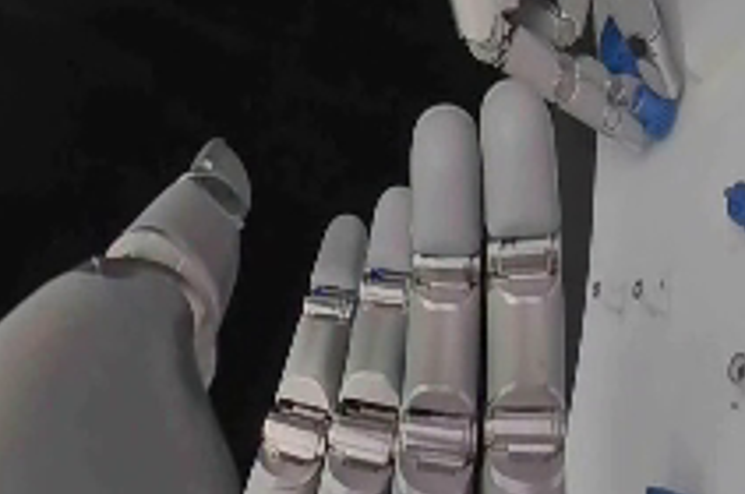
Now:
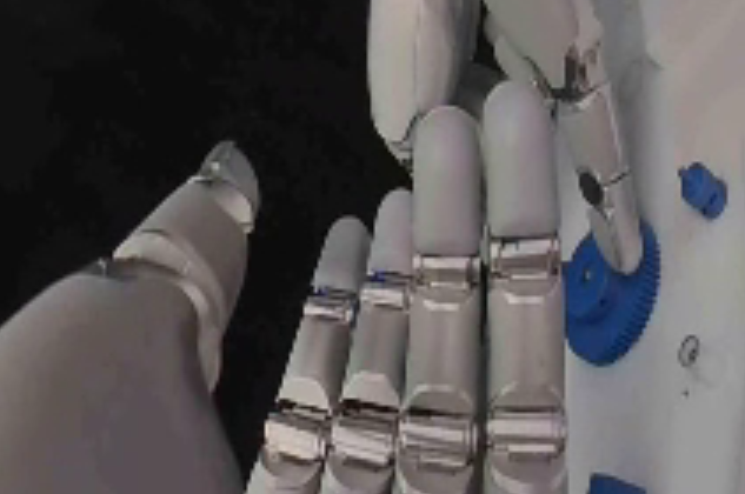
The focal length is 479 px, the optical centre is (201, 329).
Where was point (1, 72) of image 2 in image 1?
[31, 93]
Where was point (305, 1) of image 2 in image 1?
[333, 11]
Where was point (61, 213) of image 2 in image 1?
[97, 232]
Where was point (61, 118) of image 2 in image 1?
[94, 137]
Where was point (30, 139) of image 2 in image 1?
[62, 159]
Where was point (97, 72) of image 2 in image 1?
[127, 90]
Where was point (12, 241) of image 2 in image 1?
[48, 262]
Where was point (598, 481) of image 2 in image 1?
out of view
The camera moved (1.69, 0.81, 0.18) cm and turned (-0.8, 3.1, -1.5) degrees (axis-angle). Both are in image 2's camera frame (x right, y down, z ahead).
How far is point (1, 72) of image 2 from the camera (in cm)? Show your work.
Same point in image 1: (31, 93)
Lens distortion: too large to triangulate
Depth by eye ≈ 70.3 cm
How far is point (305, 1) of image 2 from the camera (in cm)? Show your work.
Same point in image 1: (333, 11)
Lens distortion: too large to triangulate
Depth by eye ≈ 66.5 cm
